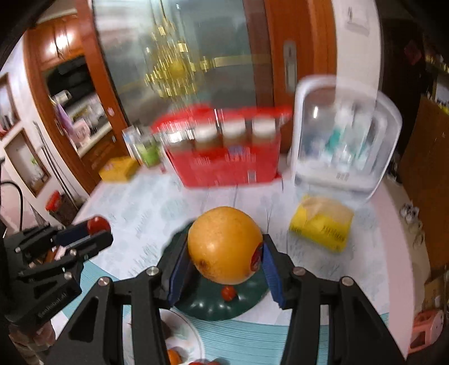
Input: To pick up the large orange seen at (224,248), how wide is it across, in mm? A rough figure will do. Number only.
Output: 48
Input: Which is farther away in this picture, the yellow packet seen at (323,225) or the large orange seen at (224,248)?
Output: yellow packet
